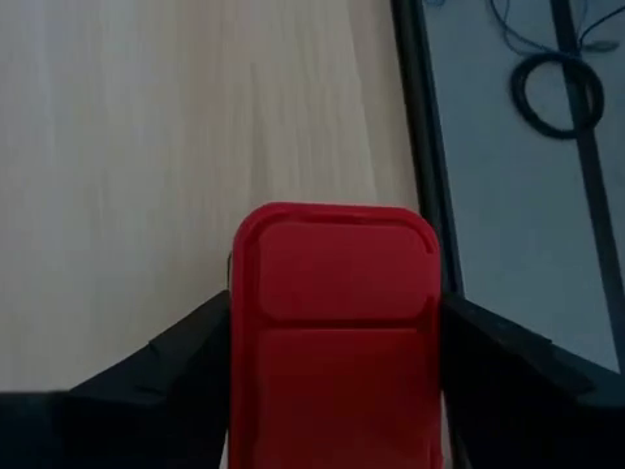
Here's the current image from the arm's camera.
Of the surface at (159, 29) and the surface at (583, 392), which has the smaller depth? The surface at (583, 392)
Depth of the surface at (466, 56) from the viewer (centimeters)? 128.6 cm
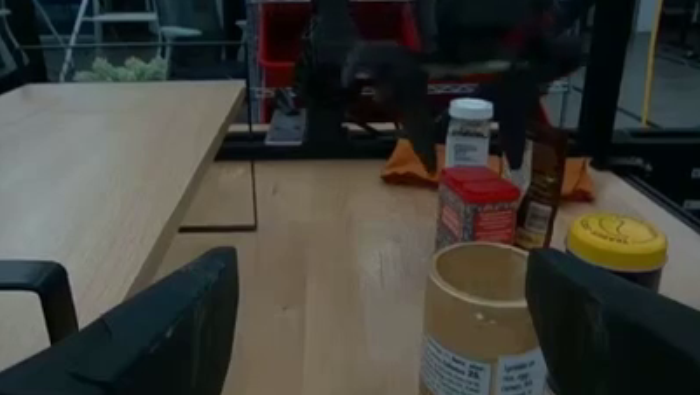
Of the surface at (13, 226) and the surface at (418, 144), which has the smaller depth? The surface at (13, 226)
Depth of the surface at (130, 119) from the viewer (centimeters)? 37.5 cm
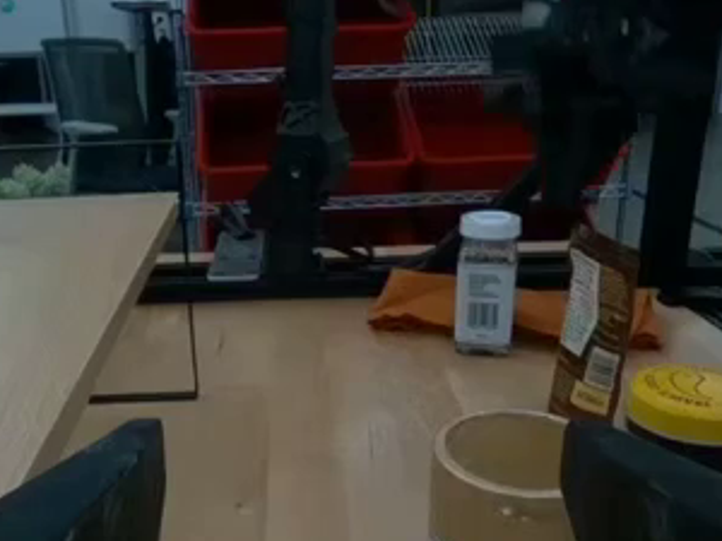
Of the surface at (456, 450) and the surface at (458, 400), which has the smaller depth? The surface at (456, 450)
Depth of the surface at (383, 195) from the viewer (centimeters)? 209.2 cm
